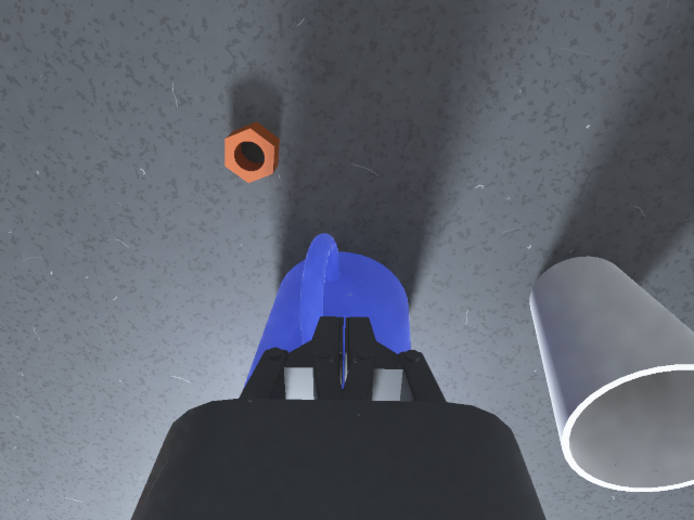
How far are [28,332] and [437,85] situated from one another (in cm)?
32.5

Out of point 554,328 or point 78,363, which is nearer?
point 554,328

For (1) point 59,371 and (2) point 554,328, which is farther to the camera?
(1) point 59,371

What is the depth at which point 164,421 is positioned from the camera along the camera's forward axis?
1.237 ft

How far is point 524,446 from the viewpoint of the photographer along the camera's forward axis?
360mm

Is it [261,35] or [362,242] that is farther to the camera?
[362,242]

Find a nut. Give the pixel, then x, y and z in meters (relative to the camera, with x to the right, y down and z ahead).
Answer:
[242,161], at (-0.056, -0.053, 0.252)

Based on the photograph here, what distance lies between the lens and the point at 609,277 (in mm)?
247

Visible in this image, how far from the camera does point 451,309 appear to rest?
30.0cm

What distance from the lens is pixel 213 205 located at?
0.275 meters

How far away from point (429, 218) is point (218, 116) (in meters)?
0.128

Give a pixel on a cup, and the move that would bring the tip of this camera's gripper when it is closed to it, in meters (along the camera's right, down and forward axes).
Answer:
[604,352], offset (0.111, 0.012, 0.029)

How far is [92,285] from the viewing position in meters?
0.312

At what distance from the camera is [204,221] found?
281 mm

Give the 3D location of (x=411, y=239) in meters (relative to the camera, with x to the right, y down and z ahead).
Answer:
(0.038, -0.012, 0.277)

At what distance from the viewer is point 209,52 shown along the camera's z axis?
23.2 centimetres

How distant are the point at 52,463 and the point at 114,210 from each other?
278 mm

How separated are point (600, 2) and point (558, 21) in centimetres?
1.8

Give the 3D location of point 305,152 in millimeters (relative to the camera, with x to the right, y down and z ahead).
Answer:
(-23, -59, 254)
